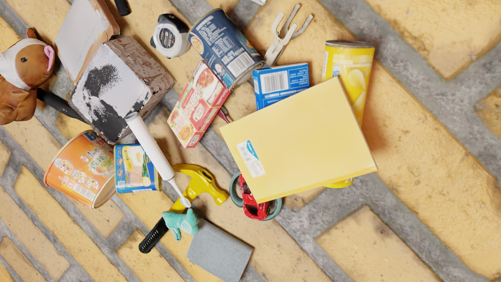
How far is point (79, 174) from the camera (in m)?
0.719
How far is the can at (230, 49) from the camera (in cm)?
57.8
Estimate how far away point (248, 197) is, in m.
0.629
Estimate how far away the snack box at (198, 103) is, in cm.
65.2
